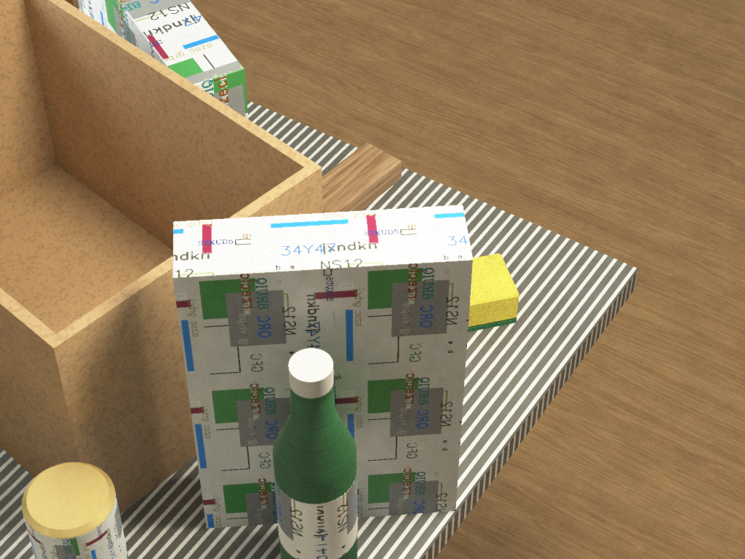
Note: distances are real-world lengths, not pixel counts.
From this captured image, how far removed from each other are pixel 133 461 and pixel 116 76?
344 millimetres

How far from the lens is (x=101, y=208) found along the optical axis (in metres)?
1.449

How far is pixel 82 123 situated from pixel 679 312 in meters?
1.400

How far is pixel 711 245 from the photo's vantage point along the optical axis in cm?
265.3

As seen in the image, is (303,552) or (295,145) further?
(295,145)

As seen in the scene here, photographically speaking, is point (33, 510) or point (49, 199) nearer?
point (33, 510)

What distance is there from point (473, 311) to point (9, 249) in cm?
44.2

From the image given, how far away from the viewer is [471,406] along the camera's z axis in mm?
1281

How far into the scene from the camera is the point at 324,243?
1.011 metres

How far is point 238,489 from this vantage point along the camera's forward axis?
1.160m

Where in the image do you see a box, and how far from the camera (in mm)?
(346, 310), 1026 mm

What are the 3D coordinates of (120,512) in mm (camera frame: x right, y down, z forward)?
(-201, 186, 1201)

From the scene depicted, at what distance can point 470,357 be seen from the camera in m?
1.320

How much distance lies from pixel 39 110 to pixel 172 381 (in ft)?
1.316

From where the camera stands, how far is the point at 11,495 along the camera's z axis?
1.216 m

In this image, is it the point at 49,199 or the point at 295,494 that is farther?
the point at 49,199

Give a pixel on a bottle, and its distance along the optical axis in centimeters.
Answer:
(315, 467), 104.7 centimeters

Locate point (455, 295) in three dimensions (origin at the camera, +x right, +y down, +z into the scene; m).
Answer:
(0.056, 0.011, 1.025)

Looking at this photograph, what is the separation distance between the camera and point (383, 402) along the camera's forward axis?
3.607 feet
